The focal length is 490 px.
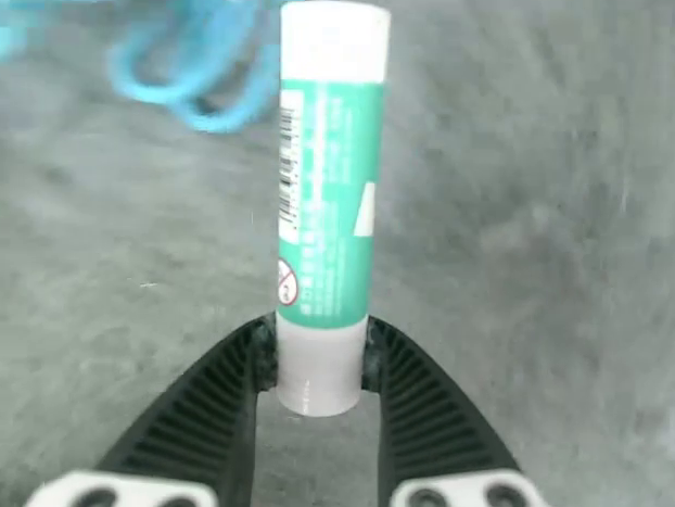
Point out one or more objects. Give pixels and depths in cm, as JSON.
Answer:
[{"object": "glue stick", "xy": [325, 200], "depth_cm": 10.3}]

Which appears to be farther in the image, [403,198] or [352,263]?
[403,198]

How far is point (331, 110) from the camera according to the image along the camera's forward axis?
0.10 m

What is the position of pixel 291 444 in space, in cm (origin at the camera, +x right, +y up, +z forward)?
(-2.0, -8.4, 21.6)

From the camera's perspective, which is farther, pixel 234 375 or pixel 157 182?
pixel 157 182

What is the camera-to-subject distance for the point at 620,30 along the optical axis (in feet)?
0.63

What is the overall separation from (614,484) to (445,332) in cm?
11.8

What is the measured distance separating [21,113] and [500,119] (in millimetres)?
185

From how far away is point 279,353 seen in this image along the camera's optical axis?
122 millimetres

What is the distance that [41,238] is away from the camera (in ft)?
0.64

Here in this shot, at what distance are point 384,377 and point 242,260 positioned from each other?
0.355ft

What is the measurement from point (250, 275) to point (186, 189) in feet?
0.14

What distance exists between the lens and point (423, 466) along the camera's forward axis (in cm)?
8.4

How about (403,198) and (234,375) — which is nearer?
(234,375)

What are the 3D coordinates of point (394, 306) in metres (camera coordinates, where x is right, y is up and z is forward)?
(0.024, -0.023, 0.209)

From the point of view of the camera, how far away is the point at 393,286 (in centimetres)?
20.8

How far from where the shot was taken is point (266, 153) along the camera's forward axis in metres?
0.19

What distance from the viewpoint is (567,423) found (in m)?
0.23
